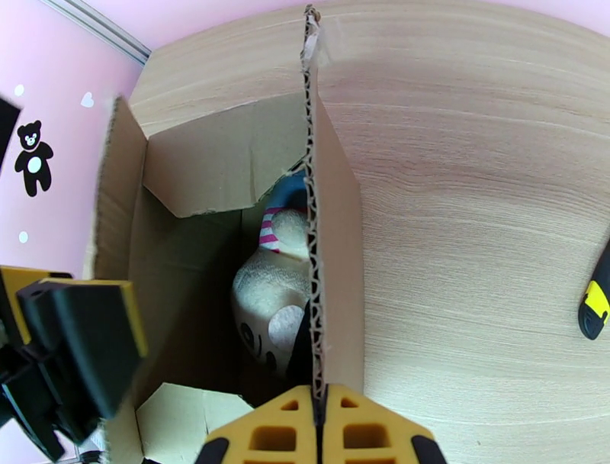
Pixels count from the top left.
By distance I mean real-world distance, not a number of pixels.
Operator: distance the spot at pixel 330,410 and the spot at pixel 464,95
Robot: 33.8 centimeters
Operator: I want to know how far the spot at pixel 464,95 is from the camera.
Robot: 29.3 centimeters
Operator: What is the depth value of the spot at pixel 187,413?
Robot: 15.0 centimeters
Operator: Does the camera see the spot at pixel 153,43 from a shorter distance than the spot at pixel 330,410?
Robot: nope
